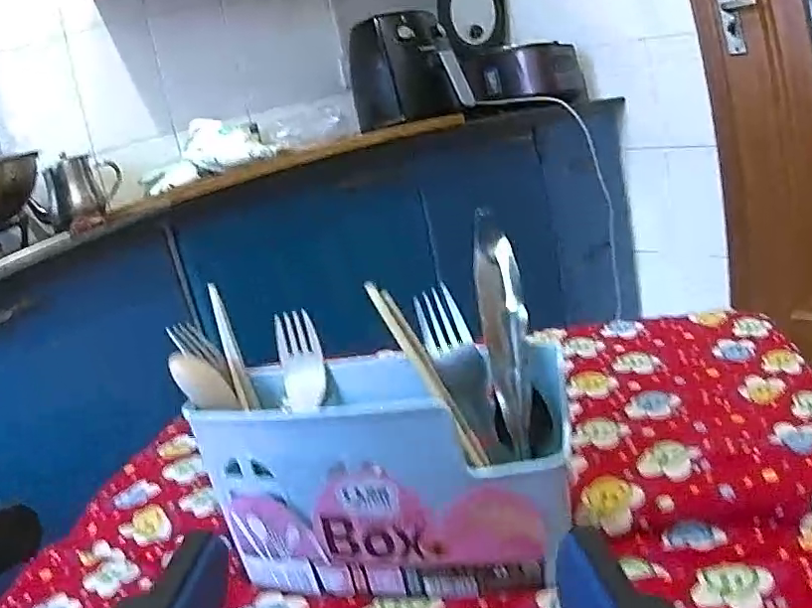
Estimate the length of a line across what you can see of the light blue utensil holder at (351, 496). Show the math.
Actual span ≈ 12.6 cm
Opposite edges: (372, 356), (388, 594)
Span in pixels = √((388 - 372)² + (594 - 356)²) = 239 px
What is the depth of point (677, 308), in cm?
159.0
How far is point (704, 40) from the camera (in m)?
1.158
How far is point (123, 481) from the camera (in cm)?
48.1
